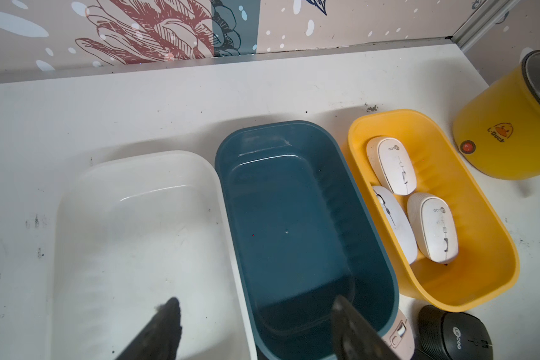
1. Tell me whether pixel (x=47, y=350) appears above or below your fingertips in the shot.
Below
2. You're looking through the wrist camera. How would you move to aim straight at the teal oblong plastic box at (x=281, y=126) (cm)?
Right by 3.5 cm, up by 2.6 cm
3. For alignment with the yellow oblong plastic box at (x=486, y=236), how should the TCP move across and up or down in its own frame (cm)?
Right by 31.4 cm, down by 10.1 cm
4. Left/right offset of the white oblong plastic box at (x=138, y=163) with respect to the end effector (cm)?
Left by 13.3 cm
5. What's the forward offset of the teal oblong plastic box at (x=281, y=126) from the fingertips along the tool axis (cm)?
22.4 cm
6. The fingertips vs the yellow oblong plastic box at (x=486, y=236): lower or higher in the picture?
Lower
